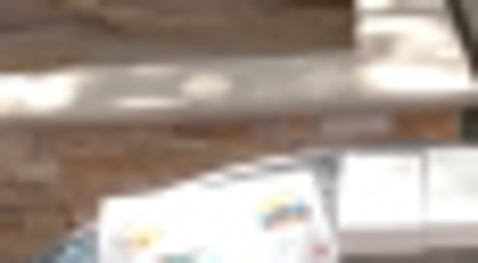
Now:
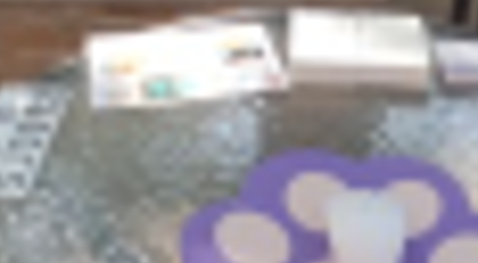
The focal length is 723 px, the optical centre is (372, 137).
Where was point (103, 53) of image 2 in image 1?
[115, 222]
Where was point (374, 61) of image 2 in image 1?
[444, 217]
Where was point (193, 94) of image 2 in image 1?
out of view
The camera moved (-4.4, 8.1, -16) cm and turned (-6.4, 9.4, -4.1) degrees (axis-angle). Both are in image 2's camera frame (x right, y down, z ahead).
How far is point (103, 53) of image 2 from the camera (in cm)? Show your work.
Same point in image 1: (115, 222)
Lens distortion: too large to triangulate
Estimated depth ≈ 77.9 cm
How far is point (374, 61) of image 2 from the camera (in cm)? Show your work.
Same point in image 1: (444, 217)
Lens distortion: small
With the camera's turn undone = (444, 217) rotated by (6.4, -9.4, 4.1) degrees = (322, 136)
Disparity in y = 136 − 61 = 75 px
Pixels from centre = 136 − 137 = -1 px
Depth = (focal length × move down − pixels from centre × move ahead) / disparity = (723 × 8.1 − (-1) × (-16)) / 75 = (5856.3 − 16) / 75 = 5840.3 / 75 = 77.9 cm
